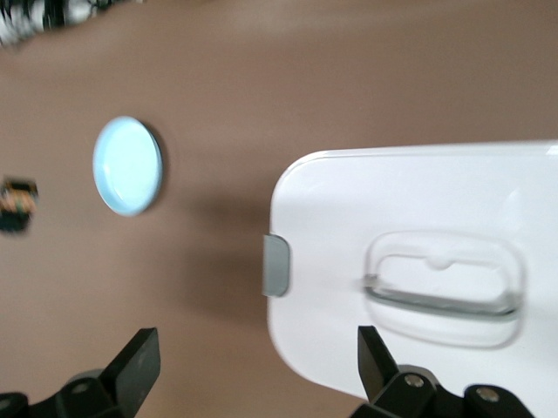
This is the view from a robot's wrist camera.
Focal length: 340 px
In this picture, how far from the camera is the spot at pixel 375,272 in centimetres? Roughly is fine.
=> 31
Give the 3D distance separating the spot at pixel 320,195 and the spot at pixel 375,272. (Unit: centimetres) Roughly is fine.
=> 9
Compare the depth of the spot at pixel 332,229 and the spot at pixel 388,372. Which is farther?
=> spot at pixel 332,229
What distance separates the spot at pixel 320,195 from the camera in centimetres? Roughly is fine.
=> 33
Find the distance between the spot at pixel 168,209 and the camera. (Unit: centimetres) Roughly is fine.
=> 64
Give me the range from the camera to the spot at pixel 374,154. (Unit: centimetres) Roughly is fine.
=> 31
